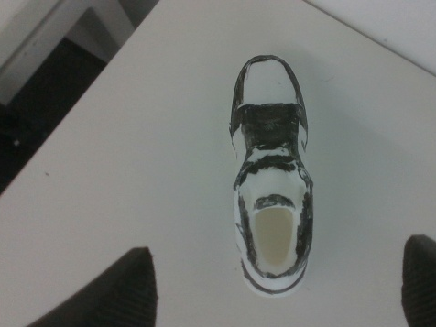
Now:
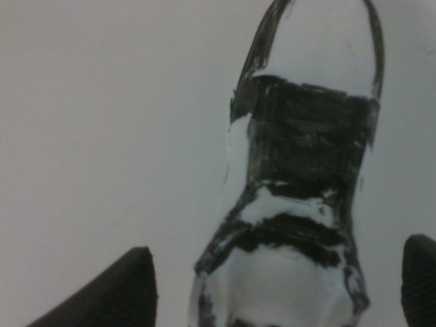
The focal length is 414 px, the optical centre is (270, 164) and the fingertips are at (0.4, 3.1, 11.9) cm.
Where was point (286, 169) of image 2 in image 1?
[263, 140]
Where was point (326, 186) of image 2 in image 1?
[283, 142]
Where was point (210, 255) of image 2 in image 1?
[238, 177]
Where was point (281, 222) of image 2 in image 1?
[266, 158]
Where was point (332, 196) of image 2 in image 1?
[286, 145]
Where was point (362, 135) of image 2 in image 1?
[295, 119]
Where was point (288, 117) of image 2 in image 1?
[259, 119]
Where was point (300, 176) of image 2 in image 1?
[270, 141]
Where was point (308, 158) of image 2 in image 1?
[272, 133]
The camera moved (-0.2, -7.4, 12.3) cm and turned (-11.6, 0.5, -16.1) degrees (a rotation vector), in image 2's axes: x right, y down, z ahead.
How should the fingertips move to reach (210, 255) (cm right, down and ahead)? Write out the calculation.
Same point in image 1: (238, 177)
Lens distortion: small
Without the rotation = (238, 177) rotated by (11.6, -0.5, 16.1) degrees = (243, 83)
Shift in y = 83 − 255 = -172 px
Pixels from centre = 83 − 164 = -81 px
Depth = (focal length × move down − pixels from centre × move ahead) ÷ shift = (414 × (-7.4) − (-81) × 12.3) ÷ (-172) = (-3063.6 − (-996.3)) ÷ (-172) = -2067.3 ÷ (-172) = 12.0 cm
Right of the camera = (x − centre x) × depth ÷ focal length = (210 − 270) × 12.0 ÷ 414 = -1.7 cm
Down from the camera = (y − centre y) × depth ÷ focal length = (255 − 164) × 12.0 ÷ 414 = 2.6 cm
From the fingertips = (right, down, depth) − fingertips = (-1.7, 2.6, 12.0) − (0.4, 3.1, 11.9) = (-2.1, -0.5, 0.1) cm
Between the fingers? maybe
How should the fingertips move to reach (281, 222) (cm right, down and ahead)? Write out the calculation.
Same point in image 1: (266, 158)
Lens distortion: small
Without the rotation = (266, 158) rotated by (11.6, -0.5, 16.1) degrees = (276, 72)
Shift in y = 72 − 222 = -150 px
Pixels from centre = 72 − 164 = -92 px
Depth = (focal length × move down − pixels from centre × move ahead) ÷ shift = (414 × (-7.4) − (-92) × 12.3) ÷ (-150) = (-3063.6 − (-1131.6)) ÷ (-150) = -1932 ÷ (-150) = 12.9 cm
Right of the camera = (x − centre x) × depth ÷ focal length = (281 − 270) × 12.9 ÷ 414 = 0.3 cm
Down from the camera = (y − centre y) × depth ÷ focal length = (222 − 164) × 12.9 ÷ 414 = 1.8 cm
From the fingertips = (right, down, depth) − fingertips = (0.3, 1.8, 12.9) − (0.4, 3.1, 11.9) = (-0.1, -1.3, 1.0) cm
Between the fingers? maybe
